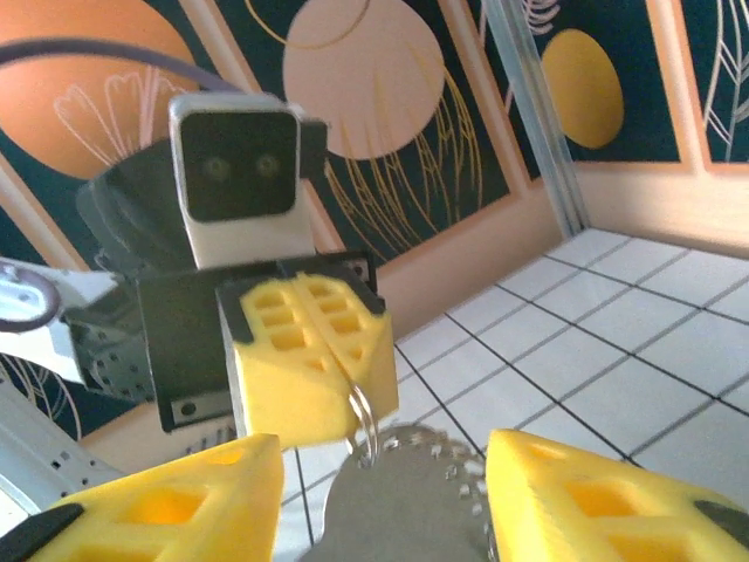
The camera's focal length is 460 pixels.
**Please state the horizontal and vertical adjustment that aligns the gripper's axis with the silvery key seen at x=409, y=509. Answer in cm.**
It's 0.7 cm right and 2.9 cm down.

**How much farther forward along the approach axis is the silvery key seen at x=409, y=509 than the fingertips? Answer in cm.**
1.0 cm in the pointing direction.

